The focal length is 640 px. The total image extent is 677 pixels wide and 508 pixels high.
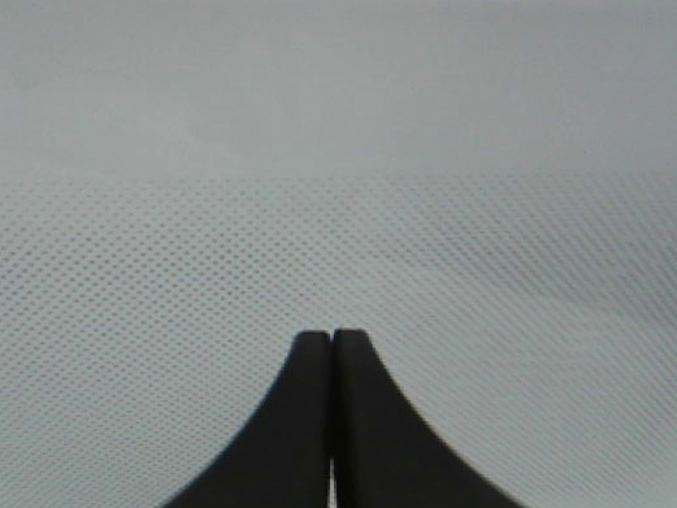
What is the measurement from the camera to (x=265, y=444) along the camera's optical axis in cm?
8.1

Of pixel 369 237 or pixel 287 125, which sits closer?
pixel 287 125

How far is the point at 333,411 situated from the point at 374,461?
0.022 m

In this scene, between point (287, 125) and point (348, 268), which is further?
point (348, 268)

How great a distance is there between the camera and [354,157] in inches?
8.46

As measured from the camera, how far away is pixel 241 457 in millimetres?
78

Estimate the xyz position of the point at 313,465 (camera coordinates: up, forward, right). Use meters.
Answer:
(-0.025, 0.077, -0.003)

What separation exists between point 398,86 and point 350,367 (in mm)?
128

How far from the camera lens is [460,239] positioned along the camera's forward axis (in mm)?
234

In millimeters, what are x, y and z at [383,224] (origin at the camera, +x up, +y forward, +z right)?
(11, 227, 16)

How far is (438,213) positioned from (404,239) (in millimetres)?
15

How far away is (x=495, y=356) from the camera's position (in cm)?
25.9

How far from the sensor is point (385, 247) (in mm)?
231

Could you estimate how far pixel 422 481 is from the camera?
0.240 ft

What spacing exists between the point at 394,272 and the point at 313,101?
0.230 ft

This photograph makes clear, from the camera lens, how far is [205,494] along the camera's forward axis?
0.232ft

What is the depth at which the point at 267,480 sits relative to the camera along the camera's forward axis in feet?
0.241

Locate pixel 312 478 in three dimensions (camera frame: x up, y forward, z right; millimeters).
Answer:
(-25, 74, -3)
